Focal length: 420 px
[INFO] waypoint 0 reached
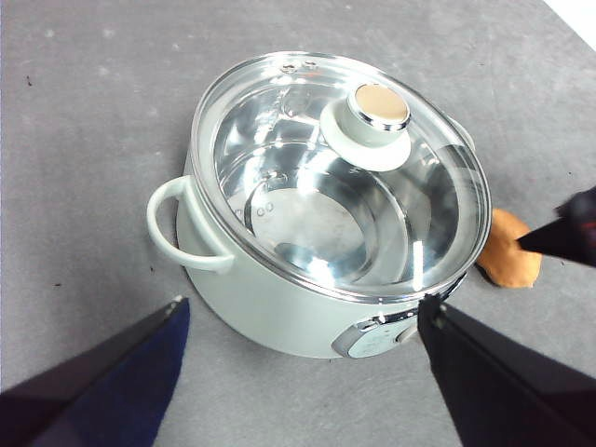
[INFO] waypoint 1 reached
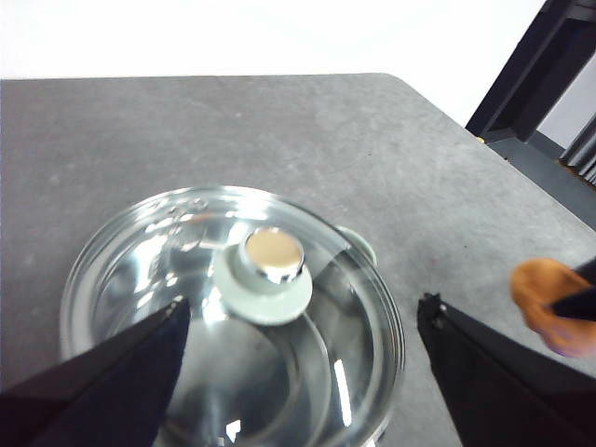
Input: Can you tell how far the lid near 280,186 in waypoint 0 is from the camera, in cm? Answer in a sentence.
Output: Relative to the camera, the lid near 280,186 in waypoint 0 sits at a depth of 43.8 cm.
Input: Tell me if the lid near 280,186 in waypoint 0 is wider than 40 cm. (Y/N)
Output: N
